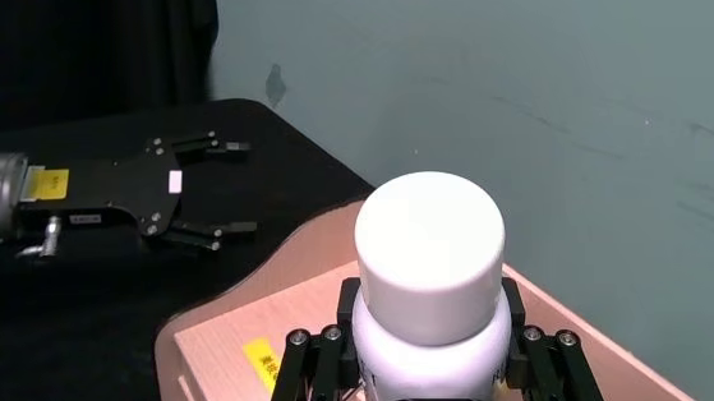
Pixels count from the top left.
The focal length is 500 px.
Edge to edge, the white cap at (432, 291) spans 33 millimetres.
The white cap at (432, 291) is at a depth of 109 millimetres.
